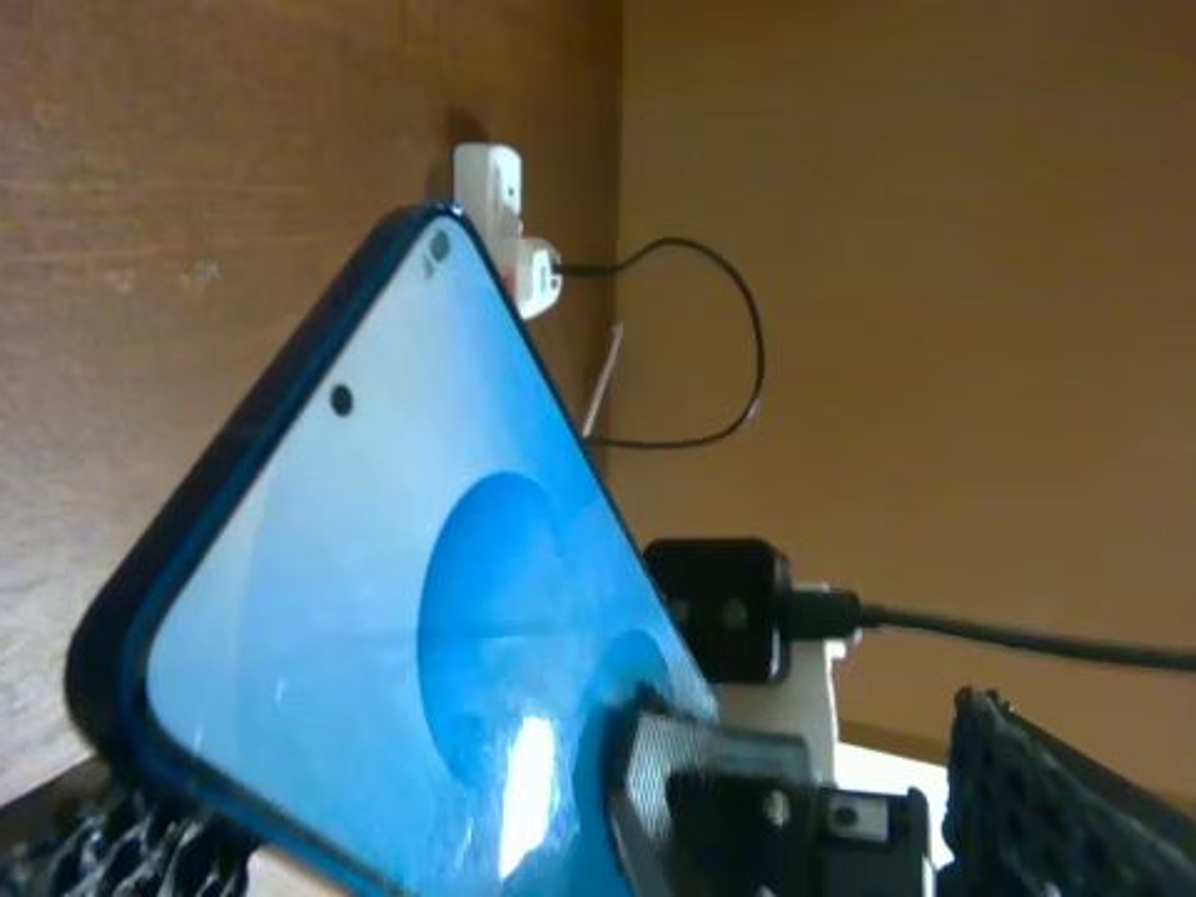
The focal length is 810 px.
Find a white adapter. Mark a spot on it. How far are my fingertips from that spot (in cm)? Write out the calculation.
Where the fingertips would meet: pixel (615, 736), depth ≈ 9.5 cm
White adapter: pixel (487, 163), depth ≈ 50.6 cm
Ahead = object depth - fingertip depth = 50.6 - 9.5 = 41.1 cm
Right of the fingertips ≈ -8.5 cm
Down from the fingertips ≈ -21.3 cm
Distance = √(ahead² + right² + down²) = √(41.1² + (-8.5)² + (-21.3)²) = 47.1 cm
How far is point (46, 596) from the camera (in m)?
0.265
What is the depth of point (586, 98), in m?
0.744
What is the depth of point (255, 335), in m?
0.349
